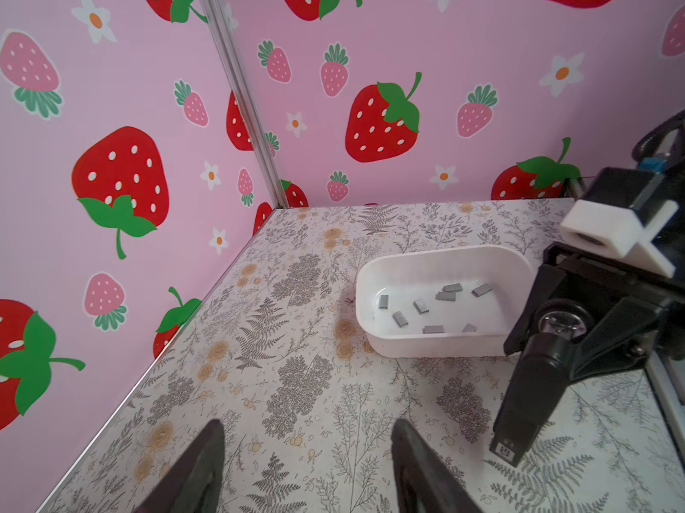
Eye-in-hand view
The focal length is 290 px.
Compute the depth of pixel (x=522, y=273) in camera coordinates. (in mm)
450 mm
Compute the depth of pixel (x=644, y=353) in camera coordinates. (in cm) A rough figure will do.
24 cm
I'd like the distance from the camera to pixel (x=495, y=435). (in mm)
268 mm
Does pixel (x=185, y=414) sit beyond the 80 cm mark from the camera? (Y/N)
N
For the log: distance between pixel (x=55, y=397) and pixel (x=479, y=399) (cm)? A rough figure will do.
62 cm
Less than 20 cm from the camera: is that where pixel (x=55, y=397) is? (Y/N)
N
